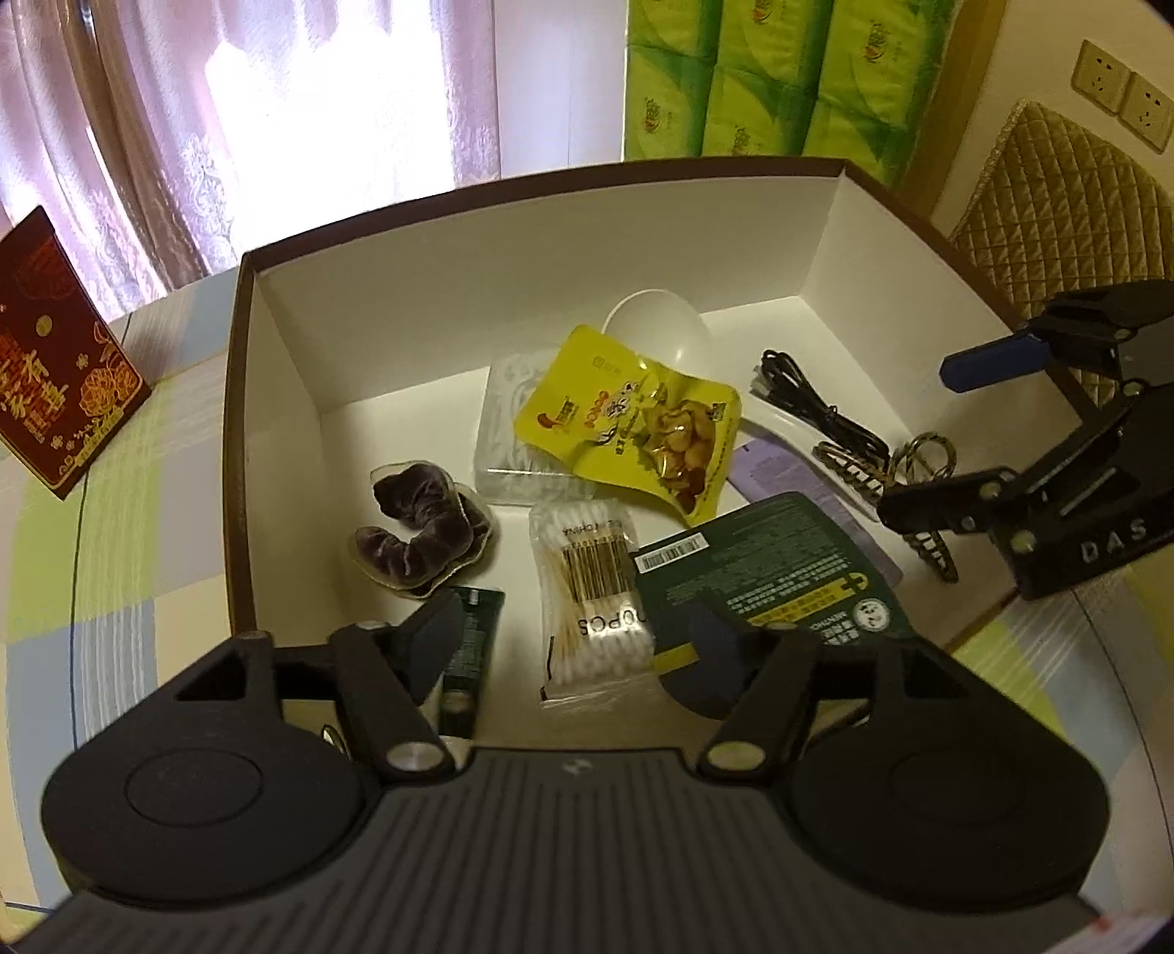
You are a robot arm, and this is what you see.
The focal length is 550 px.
| true distance the yellow snack pack near (631, 425) to the leopard-print hair clip near (920, 469) (cm) | 16.7 |
| real length of the yellow snack pack near (631, 425) (cm) | 10.2 |
| the yellow snack pack near (631, 425) observed depth (cm) | 24.9 |
| the leopard-print hair clip near (920, 469) z distance from camera (cm) | 26.0 |
